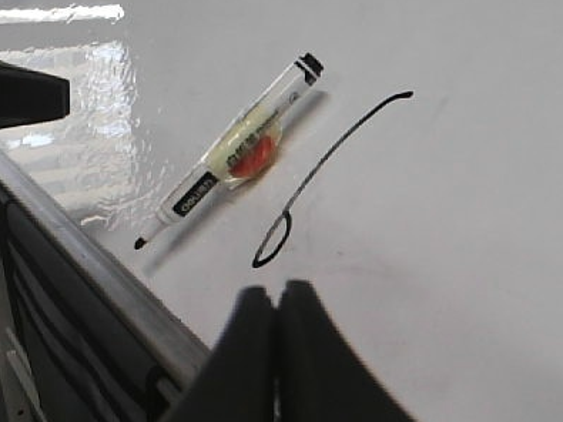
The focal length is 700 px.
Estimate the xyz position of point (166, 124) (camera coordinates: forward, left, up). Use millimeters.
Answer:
(461, 77, 57)

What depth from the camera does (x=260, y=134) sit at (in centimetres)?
36.5

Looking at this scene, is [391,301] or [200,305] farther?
[200,305]

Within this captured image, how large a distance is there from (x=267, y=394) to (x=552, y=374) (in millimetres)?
180

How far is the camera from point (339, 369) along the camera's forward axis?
8.6 cm

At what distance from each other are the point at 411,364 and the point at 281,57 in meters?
0.216

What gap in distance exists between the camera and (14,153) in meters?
0.595

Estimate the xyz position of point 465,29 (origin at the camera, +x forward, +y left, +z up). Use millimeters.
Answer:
(334, -89, 88)

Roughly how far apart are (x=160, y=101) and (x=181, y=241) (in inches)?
5.35

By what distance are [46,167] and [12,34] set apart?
0.961 feet

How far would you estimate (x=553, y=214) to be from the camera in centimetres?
26.1

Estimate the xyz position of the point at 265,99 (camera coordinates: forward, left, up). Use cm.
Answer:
(36.2, 0.8, 5.9)

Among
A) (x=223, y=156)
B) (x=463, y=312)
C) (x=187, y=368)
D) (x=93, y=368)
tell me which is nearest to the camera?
(x=463, y=312)

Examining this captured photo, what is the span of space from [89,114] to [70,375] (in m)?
0.226

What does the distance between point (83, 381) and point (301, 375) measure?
1.725 feet

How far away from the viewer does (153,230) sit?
40.3cm

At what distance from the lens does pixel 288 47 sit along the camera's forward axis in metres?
0.417

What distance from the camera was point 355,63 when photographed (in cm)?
37.1

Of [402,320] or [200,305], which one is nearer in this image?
[402,320]

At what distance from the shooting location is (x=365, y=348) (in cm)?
28.2

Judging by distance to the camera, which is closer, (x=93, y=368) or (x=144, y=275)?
(x=144, y=275)

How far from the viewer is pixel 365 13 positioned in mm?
387

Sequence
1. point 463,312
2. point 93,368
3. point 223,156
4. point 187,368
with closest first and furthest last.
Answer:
point 463,312 → point 187,368 → point 223,156 → point 93,368
